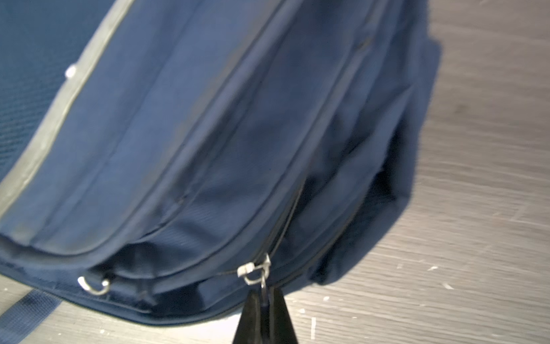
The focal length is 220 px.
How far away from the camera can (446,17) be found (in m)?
0.17

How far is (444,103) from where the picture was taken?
0.17 meters

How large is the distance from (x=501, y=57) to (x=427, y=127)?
7.2cm

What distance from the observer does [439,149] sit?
6.90 inches

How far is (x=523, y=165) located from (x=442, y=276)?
0.10 meters

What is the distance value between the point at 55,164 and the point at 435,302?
0.25 m

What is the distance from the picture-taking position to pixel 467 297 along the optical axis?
0.18m

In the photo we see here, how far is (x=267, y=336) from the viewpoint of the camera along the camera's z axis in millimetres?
78

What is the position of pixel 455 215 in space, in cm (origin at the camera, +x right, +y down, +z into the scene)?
(13.9, 3.1, 17.7)

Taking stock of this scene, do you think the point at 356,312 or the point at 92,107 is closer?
the point at 92,107

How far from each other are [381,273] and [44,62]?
228 mm

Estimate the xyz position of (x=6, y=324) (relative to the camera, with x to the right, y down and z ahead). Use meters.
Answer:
(-0.222, 0.117, 0.174)

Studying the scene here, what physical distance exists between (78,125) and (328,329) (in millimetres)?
202

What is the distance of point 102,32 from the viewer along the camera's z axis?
0.242 feet

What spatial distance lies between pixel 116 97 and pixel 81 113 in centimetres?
1.3

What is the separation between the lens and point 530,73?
17.4 centimetres

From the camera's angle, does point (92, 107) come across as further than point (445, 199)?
No

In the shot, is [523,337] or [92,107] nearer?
[92,107]

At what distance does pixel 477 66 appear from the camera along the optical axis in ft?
0.57

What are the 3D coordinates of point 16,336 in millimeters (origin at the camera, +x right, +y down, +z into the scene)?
(-215, 129, 176)

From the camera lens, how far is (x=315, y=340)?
18.0 centimetres
